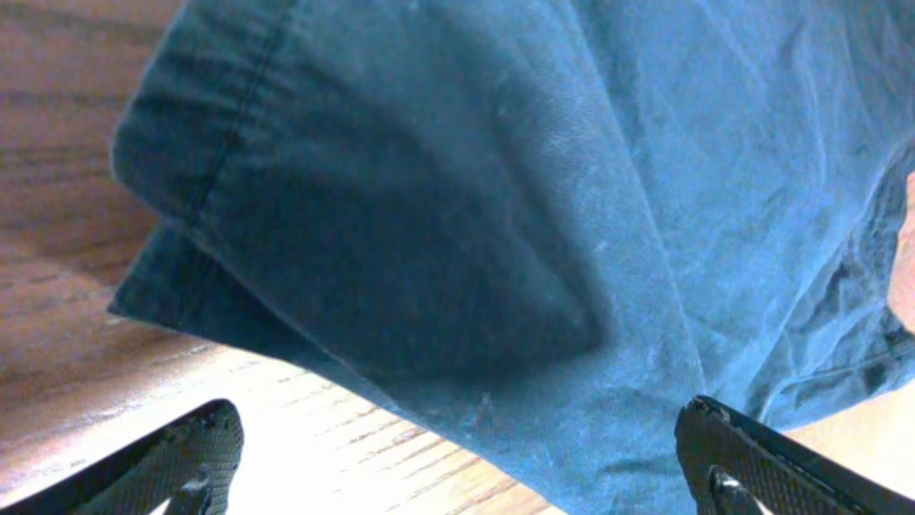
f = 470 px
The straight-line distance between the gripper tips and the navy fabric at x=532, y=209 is 71 millimetres.
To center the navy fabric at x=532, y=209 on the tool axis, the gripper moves 22 millimetres to the right and 23 millimetres up.
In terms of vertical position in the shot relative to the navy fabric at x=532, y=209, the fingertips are further down.
